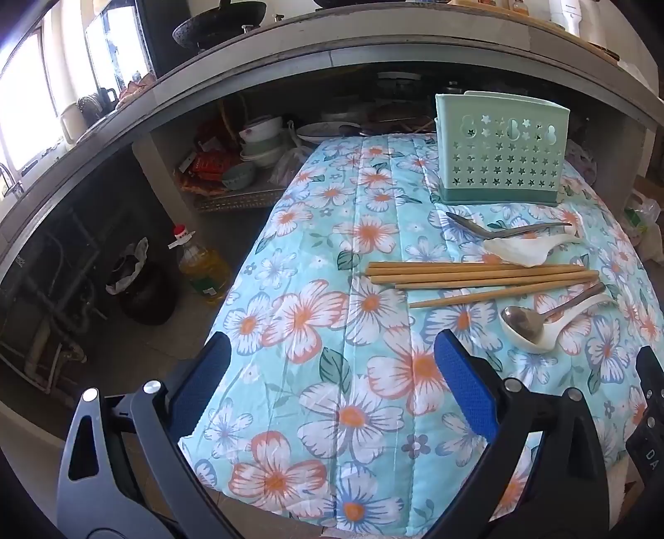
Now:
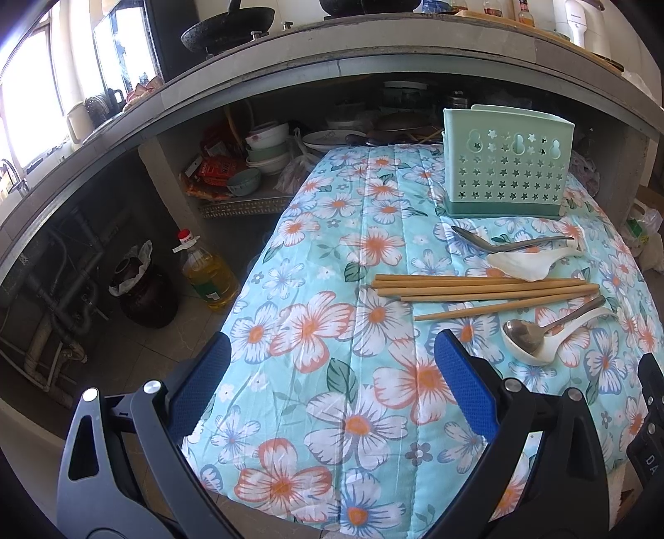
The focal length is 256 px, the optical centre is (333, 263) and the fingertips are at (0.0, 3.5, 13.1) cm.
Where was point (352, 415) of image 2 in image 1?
[346, 406]
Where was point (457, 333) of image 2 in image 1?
[454, 321]
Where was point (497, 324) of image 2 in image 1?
[495, 311]
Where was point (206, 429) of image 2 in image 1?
[200, 423]
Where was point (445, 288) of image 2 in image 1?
[441, 274]
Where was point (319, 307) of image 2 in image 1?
[311, 295]
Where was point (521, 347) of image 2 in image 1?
[520, 334]
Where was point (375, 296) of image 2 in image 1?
[368, 284]
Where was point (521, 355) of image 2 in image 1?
[520, 343]
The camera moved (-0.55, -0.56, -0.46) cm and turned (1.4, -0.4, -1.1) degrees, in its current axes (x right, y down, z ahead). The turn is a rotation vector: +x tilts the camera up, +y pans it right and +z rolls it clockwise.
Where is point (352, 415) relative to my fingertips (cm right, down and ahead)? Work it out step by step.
Same point in image 1: (346, 406)
Lens distortion: too large to triangulate
Depth by eye ≈ 15.6 cm
Right of the camera ≈ 1.3 cm
Down from the camera ≈ 10.6 cm
Offset = (right, down, depth) - fingertips = (1.3, 10.6, 15.6) - (0.0, 3.5, 13.1) = (1.3, 7.1, 2.5) cm
Between the fingers? no
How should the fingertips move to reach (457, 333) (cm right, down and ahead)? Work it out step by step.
Same point in image 1: (454, 321)
Lens distortion: too large to triangulate
Depth by eye ≈ 18.9 cm
Right of the camera ≈ 10.3 cm
Down from the camera ≈ 5.8 cm
Offset = (right, down, depth) - fingertips = (10.3, 5.8, 18.9) - (0.0, 3.5, 13.1) = (10.3, 2.3, 5.8) cm
Between the fingers? no
